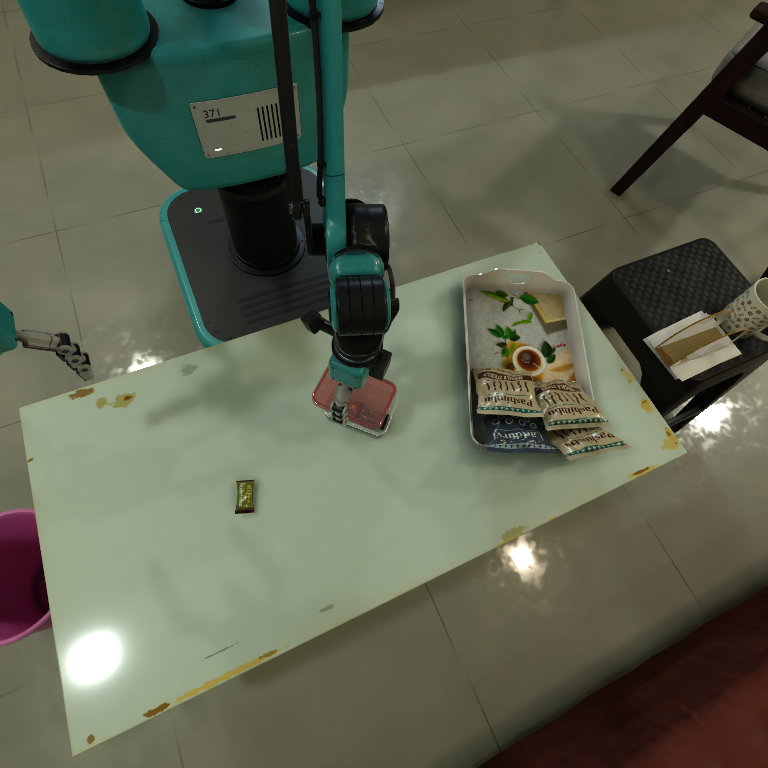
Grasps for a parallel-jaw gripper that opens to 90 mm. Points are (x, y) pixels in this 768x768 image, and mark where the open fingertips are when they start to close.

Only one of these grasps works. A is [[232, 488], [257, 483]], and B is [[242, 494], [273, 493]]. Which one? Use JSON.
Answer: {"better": "A", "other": "finger_hits_object"}

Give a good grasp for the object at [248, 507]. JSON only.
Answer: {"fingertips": [[227, 496], [263, 489]]}

